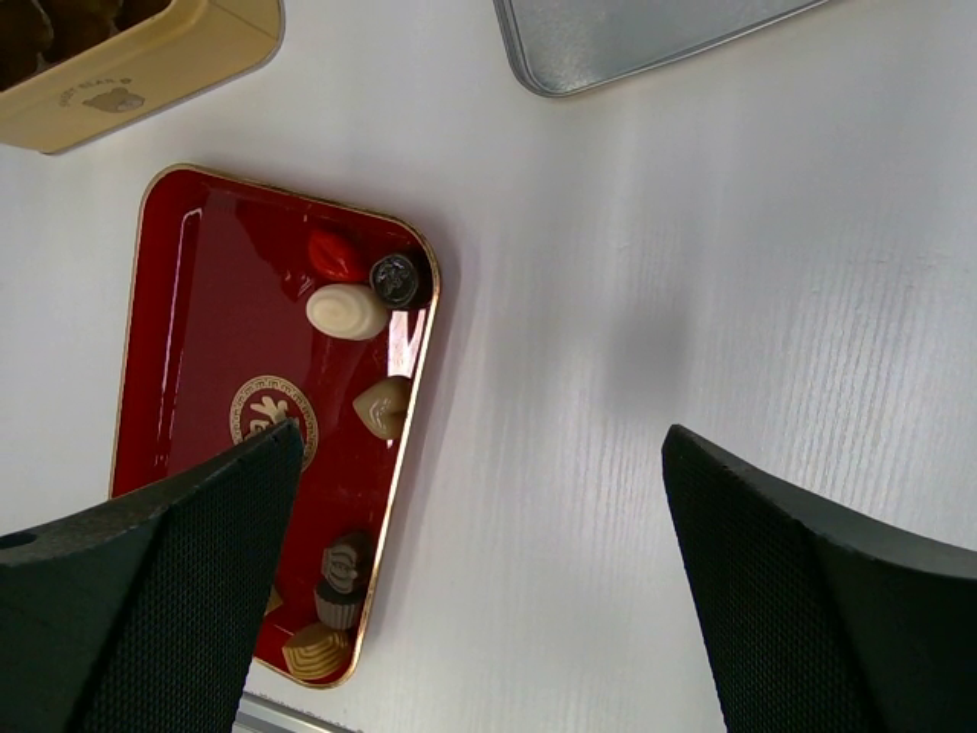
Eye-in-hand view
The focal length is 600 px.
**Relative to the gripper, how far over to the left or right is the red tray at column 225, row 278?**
left: 13.4cm

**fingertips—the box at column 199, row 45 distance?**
21.3cm

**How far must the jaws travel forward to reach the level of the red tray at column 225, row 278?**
14.8cm

